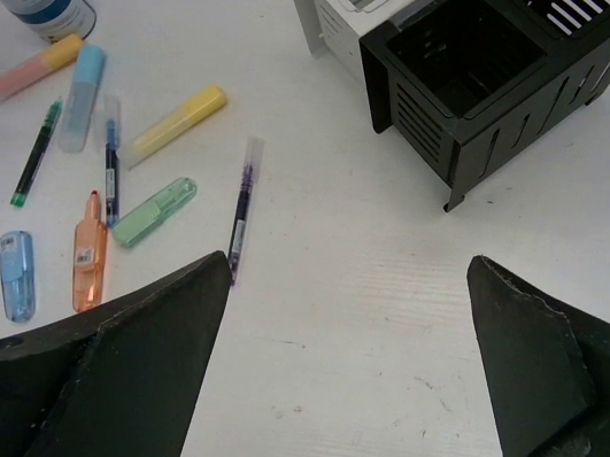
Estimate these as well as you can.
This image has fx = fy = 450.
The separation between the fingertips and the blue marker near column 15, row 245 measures 41 cm.
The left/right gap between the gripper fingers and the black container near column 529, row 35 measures 11 cm right.
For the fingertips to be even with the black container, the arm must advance 20 cm.
